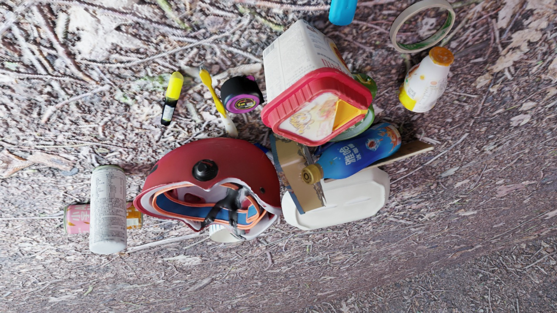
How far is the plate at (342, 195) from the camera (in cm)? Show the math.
Opposite edges: (283, 215), (389, 186)
True size across the view ≈ 25.8 cm
Size in the image = √((389 - 283)² + (215 - 186)²) = 110 px
Focal length ≈ 400 px
Depth = focal length · true size / size in the image = 400 · 25.8 / 110 = 93.8 cm
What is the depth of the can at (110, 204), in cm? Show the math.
Opposite edges: (107, 164), (107, 254)
True size across the view ≈ 15.5 cm
Size in the image = 254 - 164 = 90 px
Depth = focal length · true size / size in the image = 400 · 15.5 / 90 = 68.9 cm
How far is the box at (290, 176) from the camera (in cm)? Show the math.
Opposite edges: (273, 133), (302, 214)
True size across the view ≈ 16.1 cm
Size in the image = √((302 - 273)² + (214 - 133)²) = 86 px
Depth = focal length · true size / size in the image = 400 · 16.1 / 86 = 74.9 cm
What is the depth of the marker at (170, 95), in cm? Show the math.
Opposite edges: (179, 71), (163, 125)
True size across the view ≈ 8.1 cm
Size in the image = √((179 - 163)² + (125 - 71)²) = 56 px
Depth = focal length · true size / size in the image = 400 · 8.1 / 56 = 57.9 cm
